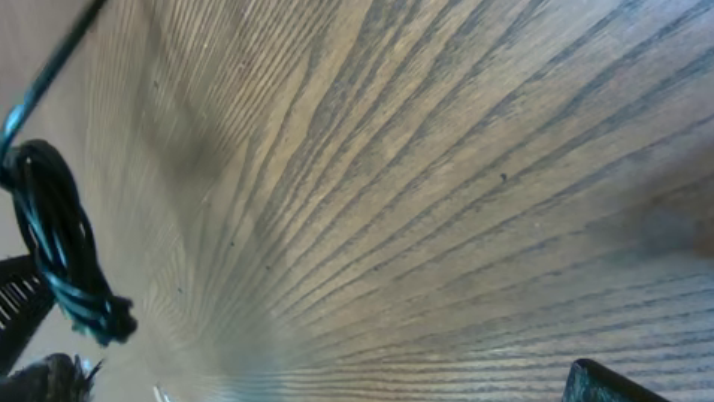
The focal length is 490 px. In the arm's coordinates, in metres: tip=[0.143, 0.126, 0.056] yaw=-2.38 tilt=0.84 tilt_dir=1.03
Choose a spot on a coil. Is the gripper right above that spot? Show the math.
Coil: pixel (59, 244)
Where the gripper would land: (517, 230)
Gap right in the image ≈ -0.154 m
Gap up in the image ≈ -0.051 m
Image right, in the arm's axes = (cos(yaw), sin(yaw)) = (cos(-2.38), sin(-2.38)) = (-0.724, -0.690)
Image up, in the arm's axes = (-sin(yaw), cos(yaw)) = (0.690, -0.724)
Move = gap right · image right + gap up · image up = -0.154 · (-0.724, -0.690) + (-0.051) · (0.690, -0.724) = (0.076, 0.143) m
Goal = tip + move = (0.143, 0.126) + (0.076, 0.143) = (0.219, 0.269) m
Distance to move = √(0.076² + 0.143²) = 0.162 m
Lined up (within 0.02 m)? 0.162 ≥ 0.02, so no
